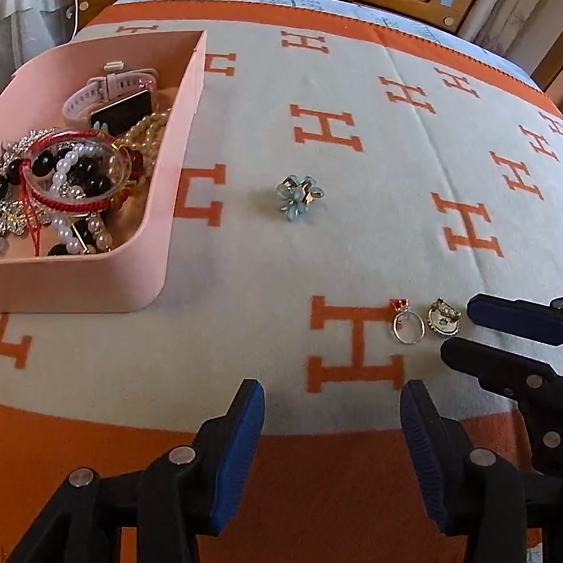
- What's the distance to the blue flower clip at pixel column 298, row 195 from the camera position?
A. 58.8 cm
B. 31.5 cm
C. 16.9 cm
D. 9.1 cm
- C.
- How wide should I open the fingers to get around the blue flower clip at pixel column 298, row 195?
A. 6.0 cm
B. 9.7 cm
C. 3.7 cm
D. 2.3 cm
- D.
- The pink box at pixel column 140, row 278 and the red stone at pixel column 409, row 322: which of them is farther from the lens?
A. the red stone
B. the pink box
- A.
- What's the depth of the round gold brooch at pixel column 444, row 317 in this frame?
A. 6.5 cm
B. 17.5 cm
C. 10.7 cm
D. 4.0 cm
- B.
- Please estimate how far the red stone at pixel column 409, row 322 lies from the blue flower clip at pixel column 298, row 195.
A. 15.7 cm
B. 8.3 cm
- B.
